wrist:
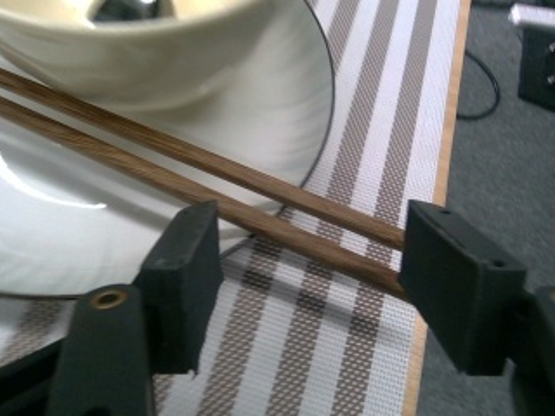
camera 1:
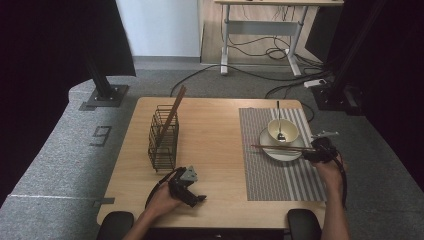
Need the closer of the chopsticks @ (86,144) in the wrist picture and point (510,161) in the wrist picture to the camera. the chopsticks @ (86,144) in the wrist picture
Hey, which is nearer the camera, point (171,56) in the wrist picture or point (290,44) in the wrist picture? point (171,56) in the wrist picture
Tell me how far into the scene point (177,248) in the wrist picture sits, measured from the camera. about 7.2cm
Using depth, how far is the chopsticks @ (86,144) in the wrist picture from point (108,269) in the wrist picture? about 4.3cm
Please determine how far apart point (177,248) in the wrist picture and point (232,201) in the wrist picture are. about 5.5cm
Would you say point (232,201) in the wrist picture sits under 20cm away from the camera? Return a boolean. true
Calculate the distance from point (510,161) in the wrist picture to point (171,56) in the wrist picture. about 103.6cm
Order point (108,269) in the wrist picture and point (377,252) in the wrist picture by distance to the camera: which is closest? point (108,269) in the wrist picture
